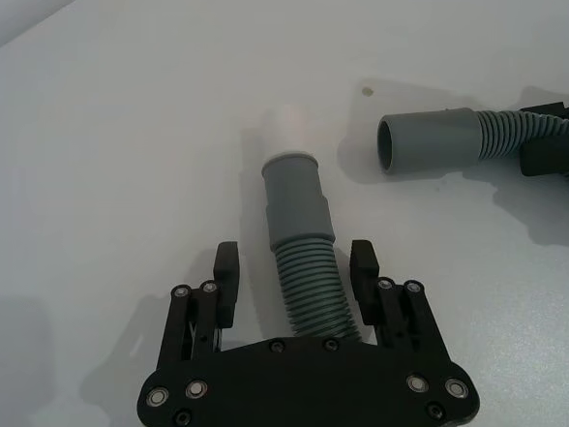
Input: Guess how far the spot at pixel <493, 288> is from the lens.
(1) 151 millimeters
(2) 59 millimeters
(3) 95 millimeters
(4) 242 millimeters
Output: 1
Input: How far away from the viewer does the spot at pixel <52, 225> sit?
(1) 143 millimeters
(2) 302 millimeters
Output: 1
Input: Identify the one closer to the camera: the spot at pixel <306, 170> or the spot at pixel <244, 97>.
(1) the spot at pixel <244, 97>
(2) the spot at pixel <306, 170>
Output: 2
Input: What is the distance between the camera and the grey socket near <430, 140>?
(1) 146 millimeters
(2) 264 millimeters
Output: 1
Input: Estimate the camera's range to the whitish spigot near <286, 130>.
(1) 154 millimeters
(2) 279 millimeters
Output: 1
